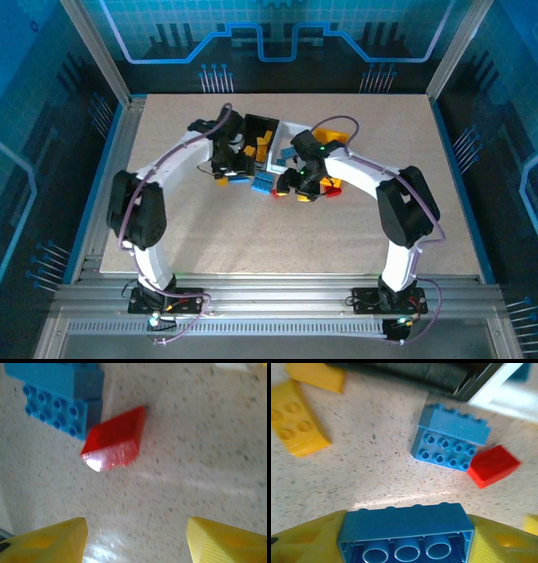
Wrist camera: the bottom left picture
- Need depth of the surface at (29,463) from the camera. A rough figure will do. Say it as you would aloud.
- two hundred sixteen millimetres
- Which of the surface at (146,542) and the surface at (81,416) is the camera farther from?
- the surface at (146,542)
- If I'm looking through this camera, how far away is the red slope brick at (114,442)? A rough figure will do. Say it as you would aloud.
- one hundred millimetres
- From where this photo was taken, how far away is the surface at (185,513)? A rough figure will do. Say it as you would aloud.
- one hundred forty-two millimetres
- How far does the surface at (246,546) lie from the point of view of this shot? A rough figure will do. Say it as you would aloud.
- sixty-four millimetres
